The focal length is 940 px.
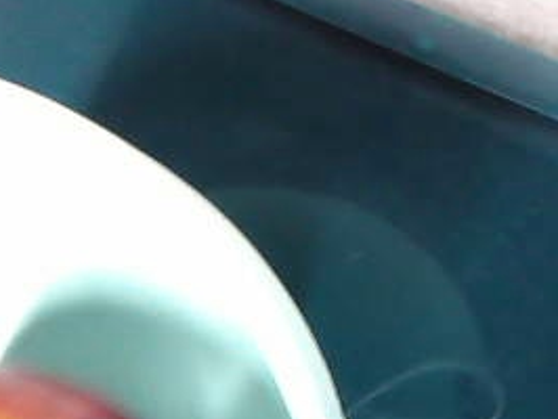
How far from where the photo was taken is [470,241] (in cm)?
17.0

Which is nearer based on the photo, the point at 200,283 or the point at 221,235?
the point at 221,235

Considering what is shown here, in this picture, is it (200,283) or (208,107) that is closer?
(200,283)

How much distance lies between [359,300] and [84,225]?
2.17 inches

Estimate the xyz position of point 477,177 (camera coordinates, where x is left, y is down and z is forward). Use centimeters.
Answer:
(-3.6, -0.6, 17.1)

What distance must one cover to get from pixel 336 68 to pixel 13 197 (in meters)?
0.067

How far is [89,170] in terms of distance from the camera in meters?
0.140

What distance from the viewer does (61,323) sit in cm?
15.5

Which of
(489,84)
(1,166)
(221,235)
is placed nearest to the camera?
(221,235)

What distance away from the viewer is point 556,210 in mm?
166

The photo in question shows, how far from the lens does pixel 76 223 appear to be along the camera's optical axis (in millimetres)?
145

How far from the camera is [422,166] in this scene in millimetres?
174

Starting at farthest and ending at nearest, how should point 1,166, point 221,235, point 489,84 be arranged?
1. point 489,84
2. point 1,166
3. point 221,235

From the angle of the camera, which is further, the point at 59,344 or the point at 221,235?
the point at 59,344

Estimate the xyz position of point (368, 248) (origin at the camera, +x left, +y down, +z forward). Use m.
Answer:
(-0.017, 0.007, 0.175)

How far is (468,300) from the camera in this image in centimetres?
16.9

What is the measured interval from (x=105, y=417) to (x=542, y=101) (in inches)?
3.68

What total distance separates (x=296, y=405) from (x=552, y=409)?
0.075 meters

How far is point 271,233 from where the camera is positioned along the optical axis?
0.594ft

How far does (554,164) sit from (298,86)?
0.165 feet

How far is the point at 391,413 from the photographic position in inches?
6.73

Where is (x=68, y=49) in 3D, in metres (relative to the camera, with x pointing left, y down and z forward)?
(0.043, -0.032, 0.197)

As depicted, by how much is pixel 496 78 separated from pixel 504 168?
16 mm
